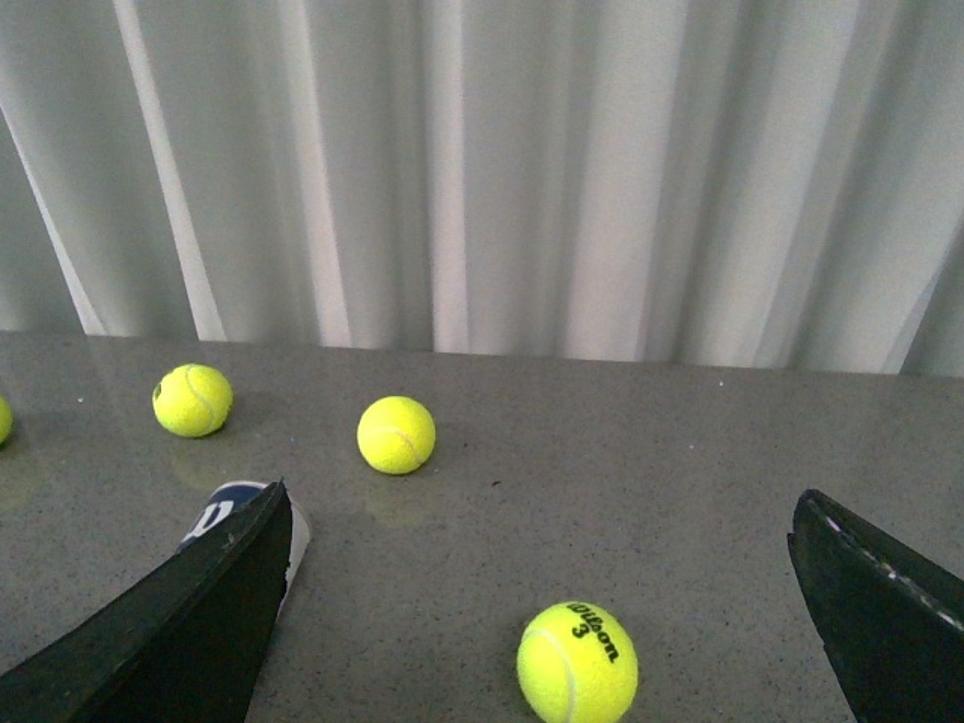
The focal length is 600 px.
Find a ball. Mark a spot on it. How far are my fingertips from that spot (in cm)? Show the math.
Where the fingertips would meet: at (529, 503), depth ≈ 10.0 cm
Ball: at (576, 663), depth ≈ 31.9 cm
Ahead = object depth − fingertip depth = 31.9 − 10.0 = 21.9 cm
Right of the fingertips ≈ 4.2 cm
Down from the fingertips ≈ 13.5 cm
Straight-line distance = √(ahead² + right² + down²) = √(21.9² + 4.2² + 13.5²) = 26.1 cm
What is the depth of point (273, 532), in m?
0.09
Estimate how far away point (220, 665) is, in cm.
7.8
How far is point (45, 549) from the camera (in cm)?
45.4
